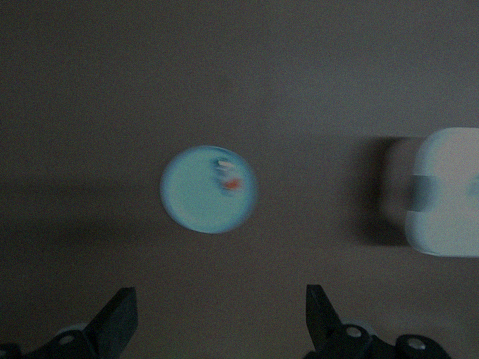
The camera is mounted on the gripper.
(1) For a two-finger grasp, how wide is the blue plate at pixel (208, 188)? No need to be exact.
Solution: 21cm
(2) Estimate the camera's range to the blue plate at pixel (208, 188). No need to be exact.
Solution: 61cm
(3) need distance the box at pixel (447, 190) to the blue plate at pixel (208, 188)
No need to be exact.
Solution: 45cm
